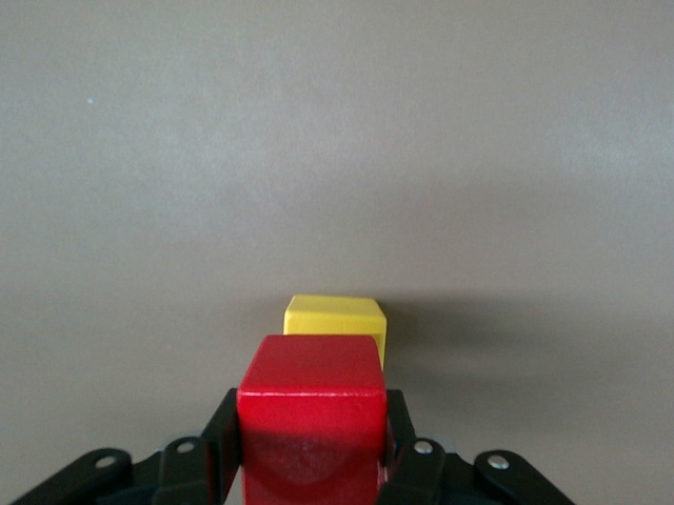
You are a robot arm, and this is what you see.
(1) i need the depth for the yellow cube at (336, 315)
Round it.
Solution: 0.19 meters
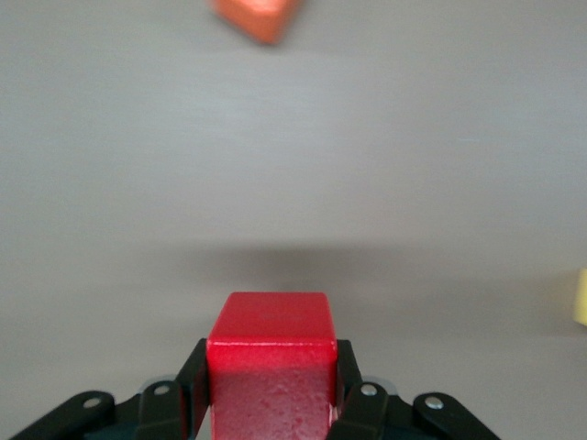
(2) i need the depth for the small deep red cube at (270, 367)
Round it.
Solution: 0.13 meters
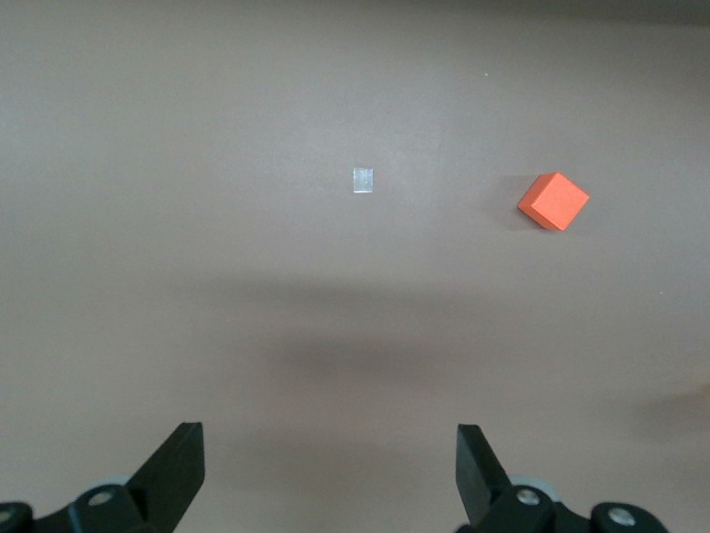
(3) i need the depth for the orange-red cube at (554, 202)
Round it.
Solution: 0.49 meters
